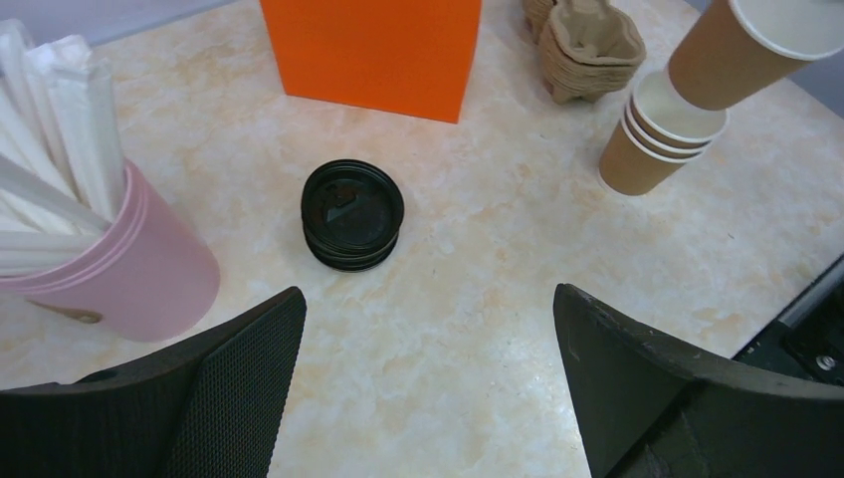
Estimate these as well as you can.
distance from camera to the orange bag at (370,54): 442 mm.
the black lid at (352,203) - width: 91 mm.
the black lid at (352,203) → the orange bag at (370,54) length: 163 mm.
